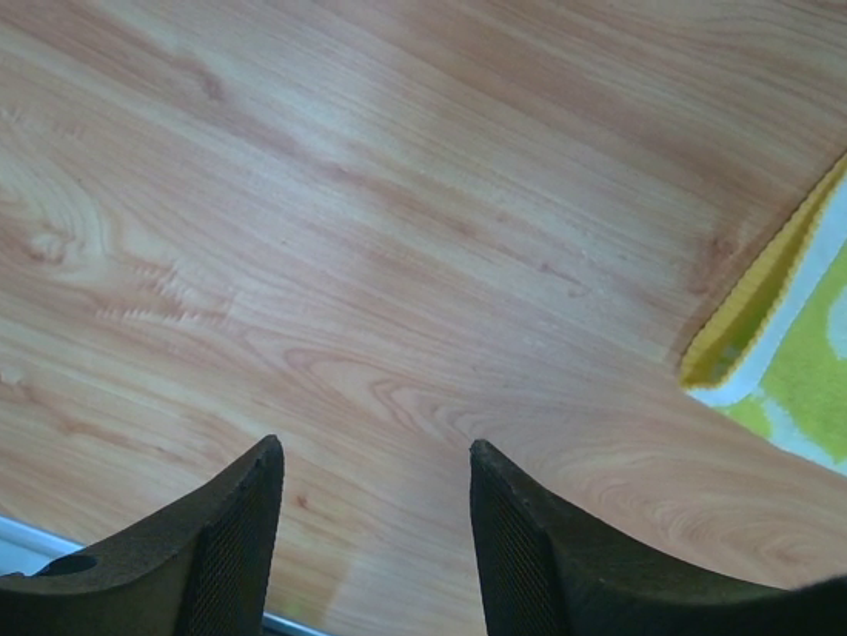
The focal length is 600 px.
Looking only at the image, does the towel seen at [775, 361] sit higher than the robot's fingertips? Yes.
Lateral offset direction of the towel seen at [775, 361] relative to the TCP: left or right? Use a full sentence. Relative to the gripper, the towel seen at [775, 361] is on the right.
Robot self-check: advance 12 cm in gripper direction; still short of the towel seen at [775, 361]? No.
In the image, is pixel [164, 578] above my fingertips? No.
